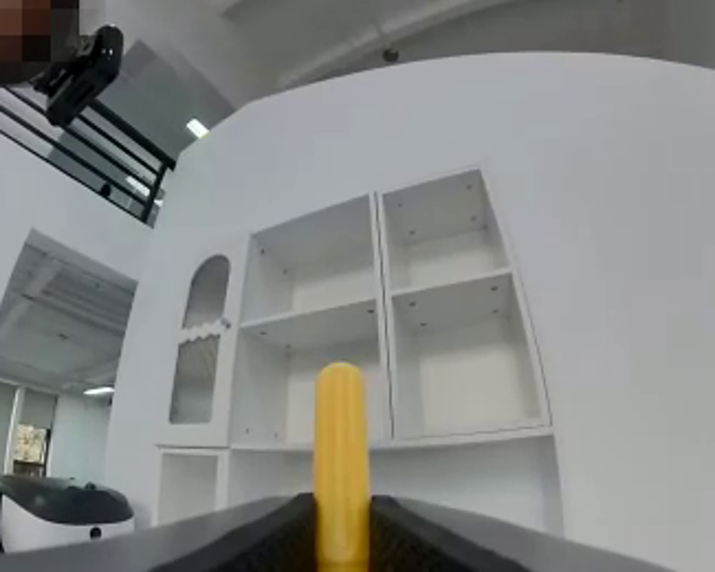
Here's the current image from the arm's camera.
From the viewpoint of this photo, the screwdriver at pixel (339, 515) is 94 millimeters away.
From the viewpoint of this photo, pixel (269, 117) is 2047 millimeters away.
From the viewpoint of this photo, pixel (533, 262) is 853 millimeters away.
From the viewpoint of this photo, pixel (573, 190) is 896 millimeters away.
From the viewpoint of this photo, pixel (247, 150) is 1960 millimeters away.
From the viewpoint of this photo, pixel (416, 370) is 804 millimeters away.
Looking at pixel (577, 117) and pixel (192, 511), what sits nearer the lens is pixel (192, 511).
